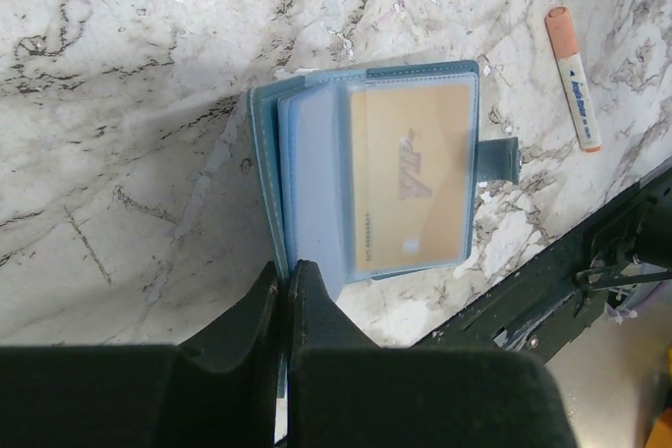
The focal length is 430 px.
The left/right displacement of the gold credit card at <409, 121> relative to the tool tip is 51 millimeters to the right.
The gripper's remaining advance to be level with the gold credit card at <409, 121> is 68 millimeters.
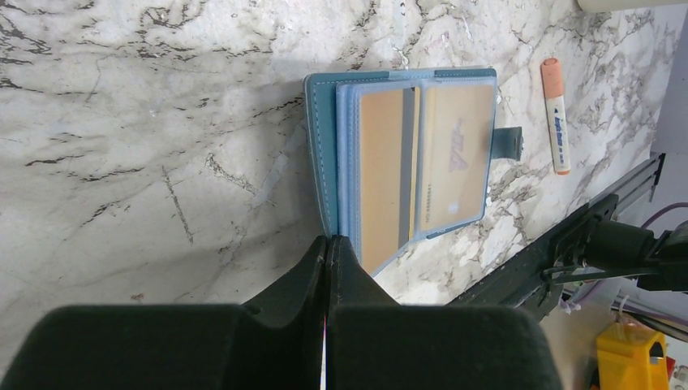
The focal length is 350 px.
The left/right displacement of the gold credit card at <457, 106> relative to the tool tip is 60 millimeters to the right.
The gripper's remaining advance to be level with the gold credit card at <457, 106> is 60 millimeters.
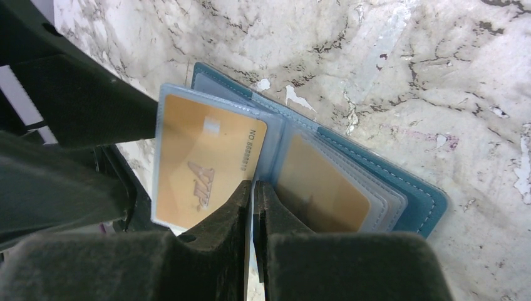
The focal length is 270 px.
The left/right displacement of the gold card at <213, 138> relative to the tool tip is 20 millimeters to the left.
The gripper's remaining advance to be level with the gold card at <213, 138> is 12 millimeters.
